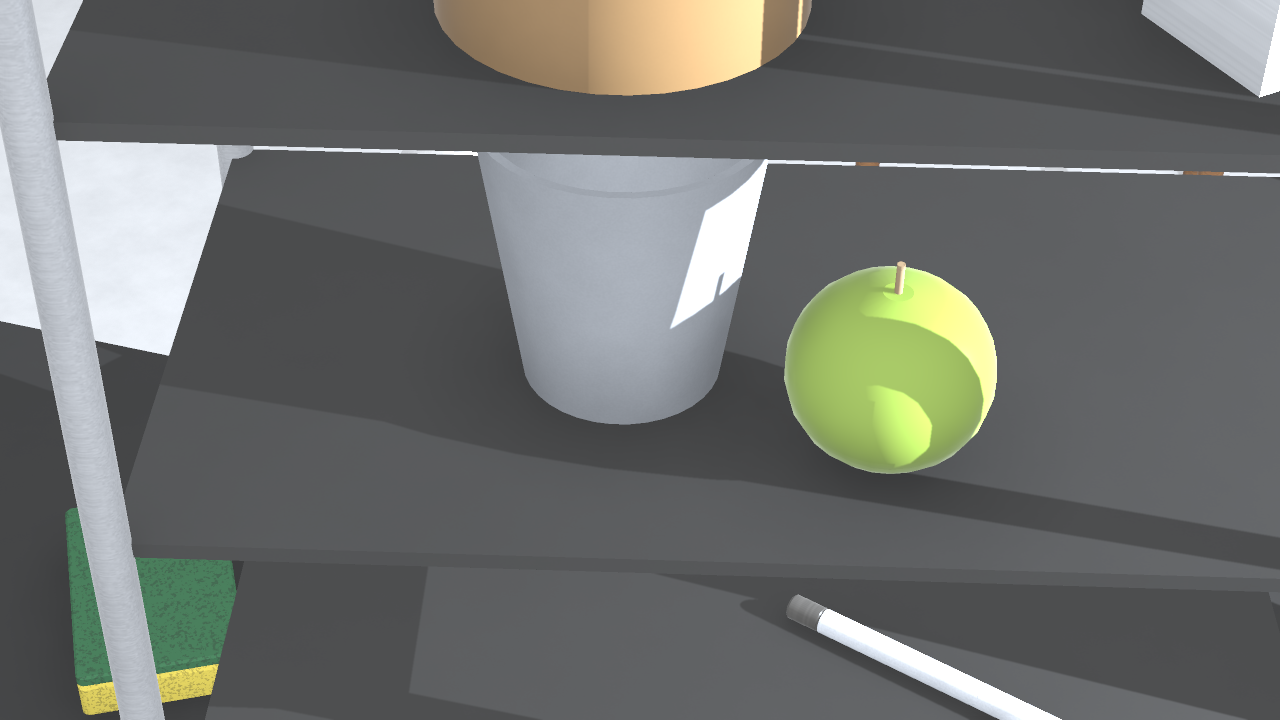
How far off is the cup at pixel (621, 274) from whoever took this picture in centimeters? Round it. Return JSON. -> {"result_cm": 64}
Determine the distance from the cup at pixel (621, 274) to pixel (877, 30). Give it in centimeters. Round it. Return JSON. -> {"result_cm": 11}
Which is at less depth: pixel (1275, 600) or pixel (712, 9)? Return JSON. -> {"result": "pixel (712, 9)"}
Next: depth of pixel (197, 696) minus depth of pixel (772, 221). Give it in centimeters. Round it. Return JSON. -> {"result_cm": 22}
